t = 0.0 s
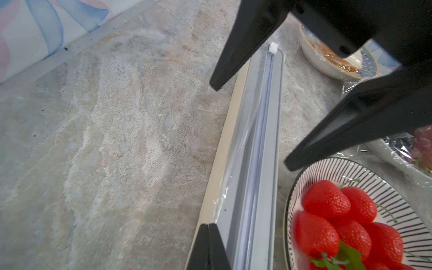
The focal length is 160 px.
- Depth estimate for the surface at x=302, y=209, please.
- 7.6 in
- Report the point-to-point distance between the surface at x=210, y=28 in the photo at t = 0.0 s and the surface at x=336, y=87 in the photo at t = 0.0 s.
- 11.8 in
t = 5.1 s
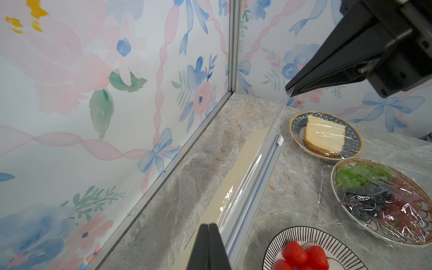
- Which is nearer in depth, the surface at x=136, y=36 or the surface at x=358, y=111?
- The surface at x=136, y=36
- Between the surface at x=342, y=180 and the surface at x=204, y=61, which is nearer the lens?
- The surface at x=342, y=180
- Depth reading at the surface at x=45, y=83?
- 8.7 in
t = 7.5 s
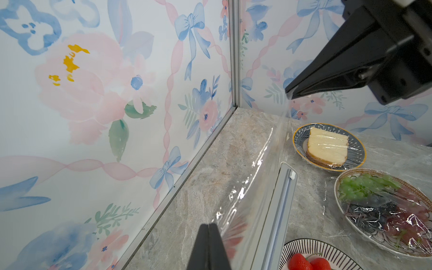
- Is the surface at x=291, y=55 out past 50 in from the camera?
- Nope
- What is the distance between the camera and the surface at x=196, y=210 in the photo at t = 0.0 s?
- 6.6 in
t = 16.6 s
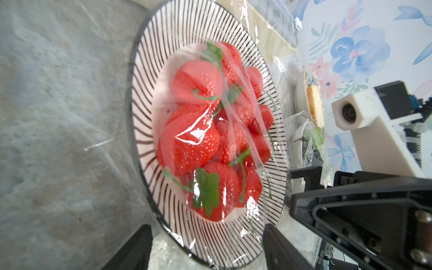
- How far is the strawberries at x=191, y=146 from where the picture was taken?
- 3.9 in
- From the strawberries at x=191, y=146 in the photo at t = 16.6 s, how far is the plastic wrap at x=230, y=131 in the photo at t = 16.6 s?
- 1.3 in
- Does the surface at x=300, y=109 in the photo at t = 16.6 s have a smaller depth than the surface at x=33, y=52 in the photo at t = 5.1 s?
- Nope
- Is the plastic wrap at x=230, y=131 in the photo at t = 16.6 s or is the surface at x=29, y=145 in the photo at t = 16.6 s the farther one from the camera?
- The plastic wrap at x=230, y=131 in the photo at t = 16.6 s
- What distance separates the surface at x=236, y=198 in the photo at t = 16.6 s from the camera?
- 4.4 in
